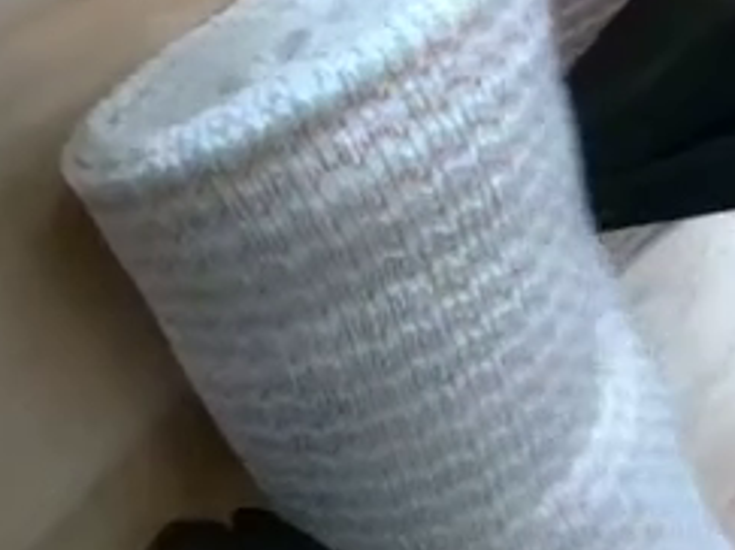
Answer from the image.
Looking at this photo, is the point at (612, 415) or the point at (140, 152) farther from where the picture was taken?
Answer:
the point at (612, 415)
Where along the depth axis is the point at (107, 382), counting from the camera in inches?
Answer:
about 3.9 inches
Which is at a greater distance from the camera, the point at (709, 188) or the point at (101, 86)?
Answer:
the point at (709, 188)
What distance is the point at (603, 524) from the camera at in inches?
Answer:
about 4.4 inches
